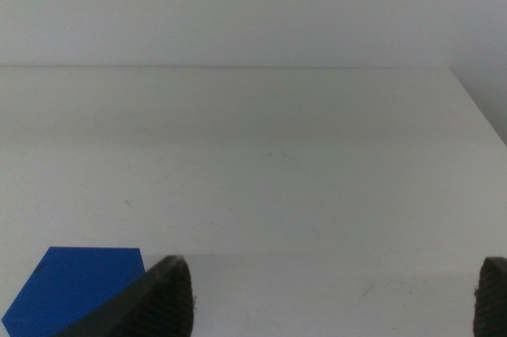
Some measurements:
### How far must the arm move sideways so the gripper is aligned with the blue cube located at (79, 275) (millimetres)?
Left: 128 millimetres

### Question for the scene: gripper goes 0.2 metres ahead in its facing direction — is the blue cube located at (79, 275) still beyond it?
No

